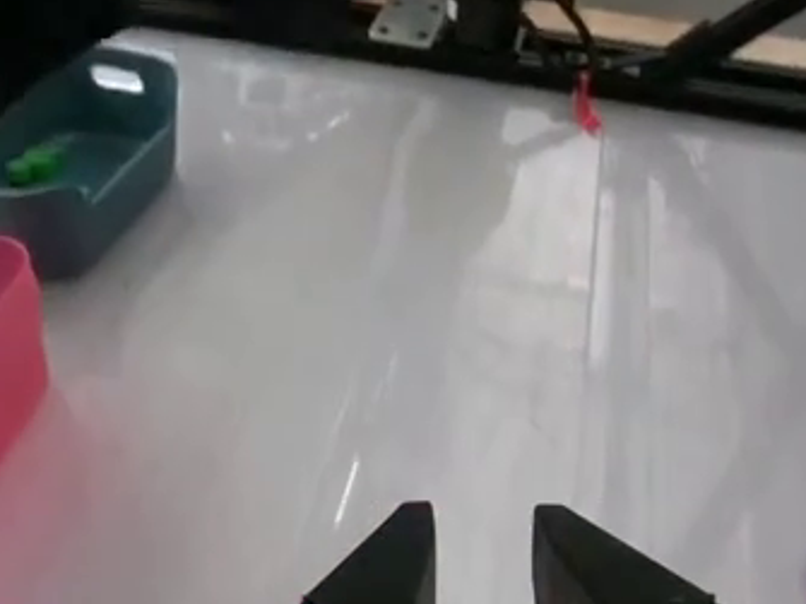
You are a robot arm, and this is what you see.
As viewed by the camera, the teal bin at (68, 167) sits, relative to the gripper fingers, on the left.
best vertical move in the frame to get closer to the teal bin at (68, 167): up
